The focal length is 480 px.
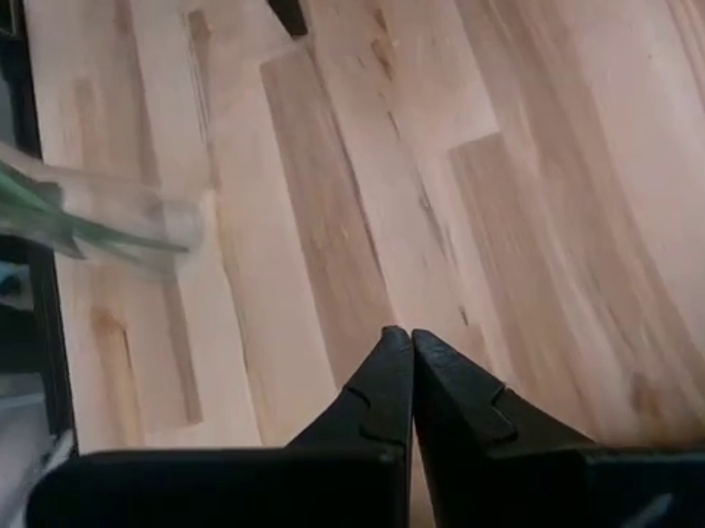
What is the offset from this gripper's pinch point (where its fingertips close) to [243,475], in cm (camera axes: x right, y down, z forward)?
(-2.3, -0.3, -7.4)

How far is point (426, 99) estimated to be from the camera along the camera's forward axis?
0.283 meters

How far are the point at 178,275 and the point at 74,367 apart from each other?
0.099 meters

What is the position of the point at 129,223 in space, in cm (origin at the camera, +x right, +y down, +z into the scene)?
(-13.2, -2.4, 28.6)

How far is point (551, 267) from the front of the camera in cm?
25.1

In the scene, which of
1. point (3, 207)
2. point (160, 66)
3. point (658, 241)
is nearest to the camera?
point (3, 207)

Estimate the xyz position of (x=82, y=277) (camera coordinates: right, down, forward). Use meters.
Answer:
(-0.188, 0.010, 0.338)

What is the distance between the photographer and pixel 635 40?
253mm

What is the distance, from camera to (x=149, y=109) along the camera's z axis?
34.1 cm

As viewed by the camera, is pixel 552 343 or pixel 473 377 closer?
pixel 473 377

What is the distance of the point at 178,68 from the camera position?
339mm

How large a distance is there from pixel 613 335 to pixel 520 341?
0.046m

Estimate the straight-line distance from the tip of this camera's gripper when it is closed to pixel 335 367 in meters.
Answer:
0.177

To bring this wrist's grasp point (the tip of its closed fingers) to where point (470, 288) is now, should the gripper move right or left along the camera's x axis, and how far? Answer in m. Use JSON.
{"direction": "right", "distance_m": 0.051}

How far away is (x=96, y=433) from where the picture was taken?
31.6 cm

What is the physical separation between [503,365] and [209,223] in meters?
0.202

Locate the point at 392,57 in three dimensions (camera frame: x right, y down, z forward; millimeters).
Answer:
(25, -129, 293)

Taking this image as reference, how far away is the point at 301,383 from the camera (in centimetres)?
28.3

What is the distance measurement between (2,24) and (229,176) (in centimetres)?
22.8

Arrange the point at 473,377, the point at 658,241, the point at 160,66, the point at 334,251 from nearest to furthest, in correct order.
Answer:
the point at 473,377 → the point at 658,241 → the point at 334,251 → the point at 160,66

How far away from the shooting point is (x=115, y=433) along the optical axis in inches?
12.28

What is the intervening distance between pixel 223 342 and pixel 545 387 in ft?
0.625

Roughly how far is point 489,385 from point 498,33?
0.263m

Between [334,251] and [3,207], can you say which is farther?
[334,251]

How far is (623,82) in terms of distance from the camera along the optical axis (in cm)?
25.2

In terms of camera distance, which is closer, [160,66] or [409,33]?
[409,33]

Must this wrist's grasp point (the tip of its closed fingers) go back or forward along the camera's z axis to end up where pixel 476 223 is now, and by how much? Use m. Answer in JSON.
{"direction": "forward", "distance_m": 0.156}
